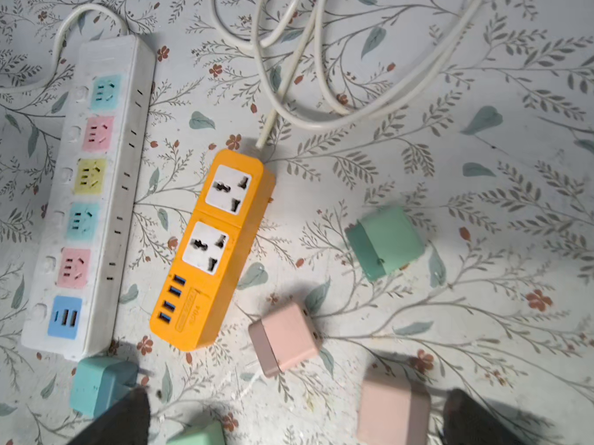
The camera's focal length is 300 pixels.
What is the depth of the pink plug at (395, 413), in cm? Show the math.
Real size ≈ 4.6 cm
Edges: (358, 409), (429, 417)
Size in the image = sqrt((429 - 358)^2 + (417 - 409)^2) = 71 px
Depth = focal length * real size / size in the image = 300 * 4.6 / 71 = 19.4 cm
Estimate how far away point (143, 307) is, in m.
0.288
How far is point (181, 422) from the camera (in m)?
0.260
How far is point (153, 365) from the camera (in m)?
0.275
